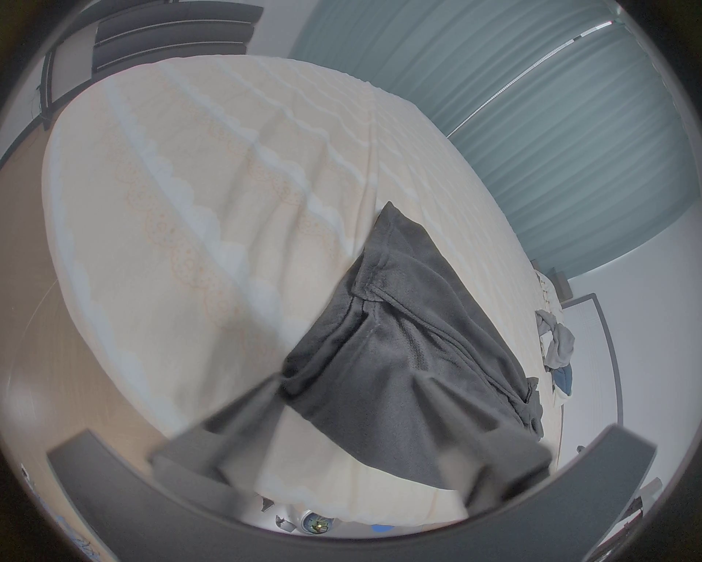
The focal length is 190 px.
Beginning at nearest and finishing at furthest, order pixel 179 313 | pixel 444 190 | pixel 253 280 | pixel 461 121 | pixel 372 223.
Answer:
pixel 179 313, pixel 253 280, pixel 372 223, pixel 444 190, pixel 461 121

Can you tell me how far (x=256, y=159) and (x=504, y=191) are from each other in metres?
1.719

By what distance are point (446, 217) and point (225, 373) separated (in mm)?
325

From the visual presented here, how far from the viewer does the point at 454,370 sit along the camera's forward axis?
14.8 centimetres

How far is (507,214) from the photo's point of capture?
1220 millimetres

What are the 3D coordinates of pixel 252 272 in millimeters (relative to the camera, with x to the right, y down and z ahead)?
(-51, -5, 94)

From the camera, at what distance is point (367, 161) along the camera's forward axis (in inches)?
8.15

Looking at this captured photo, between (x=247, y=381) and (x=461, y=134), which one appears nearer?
(x=247, y=381)

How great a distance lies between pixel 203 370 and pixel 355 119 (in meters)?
0.367

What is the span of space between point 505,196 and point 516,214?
0.189 metres

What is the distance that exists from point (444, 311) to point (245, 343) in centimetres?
14.6

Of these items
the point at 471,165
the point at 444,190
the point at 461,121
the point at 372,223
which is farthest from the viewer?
the point at 471,165

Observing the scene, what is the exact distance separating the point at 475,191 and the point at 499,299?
0.458m

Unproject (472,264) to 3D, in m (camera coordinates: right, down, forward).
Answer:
(0.197, -0.027, 0.270)

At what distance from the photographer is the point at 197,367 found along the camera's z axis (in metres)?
0.065

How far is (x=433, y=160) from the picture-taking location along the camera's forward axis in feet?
1.278

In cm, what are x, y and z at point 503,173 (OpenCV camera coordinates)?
(114.1, -80.0, 104.0)

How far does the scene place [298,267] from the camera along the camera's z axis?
0.110m

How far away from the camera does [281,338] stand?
90 mm

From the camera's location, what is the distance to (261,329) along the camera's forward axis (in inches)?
3.38

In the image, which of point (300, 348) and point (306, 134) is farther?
point (306, 134)

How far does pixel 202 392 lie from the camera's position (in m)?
0.064

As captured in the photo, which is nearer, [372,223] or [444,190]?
[372,223]
